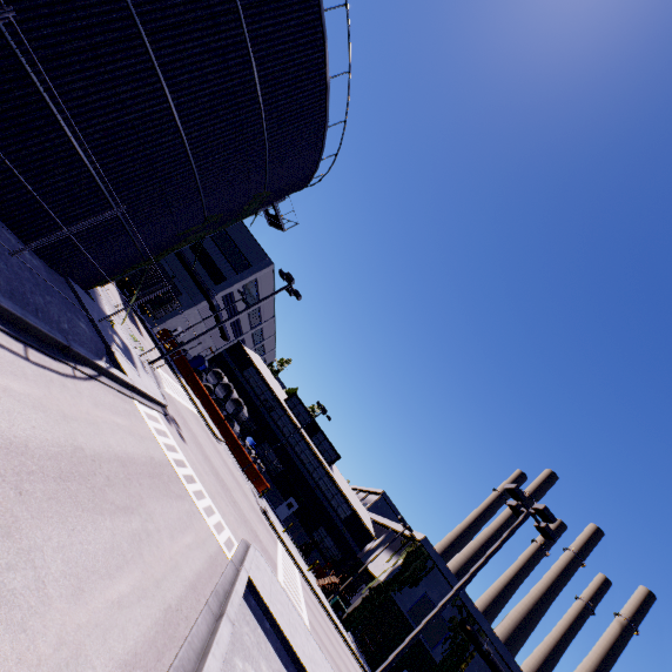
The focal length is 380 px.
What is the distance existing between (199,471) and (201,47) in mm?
16080

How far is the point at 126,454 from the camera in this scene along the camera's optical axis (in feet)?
31.4

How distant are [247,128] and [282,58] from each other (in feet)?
8.64

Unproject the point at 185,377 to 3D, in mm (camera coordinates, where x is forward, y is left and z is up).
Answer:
(39359, 15618, -4331)

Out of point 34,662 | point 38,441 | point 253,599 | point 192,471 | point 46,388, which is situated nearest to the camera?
point 34,662

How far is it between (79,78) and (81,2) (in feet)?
5.62

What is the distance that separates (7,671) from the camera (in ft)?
11.0

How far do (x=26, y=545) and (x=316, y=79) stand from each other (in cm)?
1618

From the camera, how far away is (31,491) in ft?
17.0

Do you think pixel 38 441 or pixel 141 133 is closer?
pixel 38 441

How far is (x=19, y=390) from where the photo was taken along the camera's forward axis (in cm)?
657

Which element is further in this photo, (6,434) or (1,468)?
(6,434)

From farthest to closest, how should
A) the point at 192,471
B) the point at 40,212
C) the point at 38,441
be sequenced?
the point at 192,471, the point at 40,212, the point at 38,441

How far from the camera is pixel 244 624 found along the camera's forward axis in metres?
10.7

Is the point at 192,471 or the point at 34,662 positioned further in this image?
the point at 192,471

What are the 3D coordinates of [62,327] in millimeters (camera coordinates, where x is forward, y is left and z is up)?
(11349, 8074, 256)

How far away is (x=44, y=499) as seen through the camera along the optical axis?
532 cm

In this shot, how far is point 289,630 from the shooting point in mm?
12968

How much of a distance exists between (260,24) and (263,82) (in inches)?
63.7

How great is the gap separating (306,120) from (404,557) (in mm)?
37122

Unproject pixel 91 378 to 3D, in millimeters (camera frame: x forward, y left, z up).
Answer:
(10720, 6854, -1204)

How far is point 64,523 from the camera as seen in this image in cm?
541

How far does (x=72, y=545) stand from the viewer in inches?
207
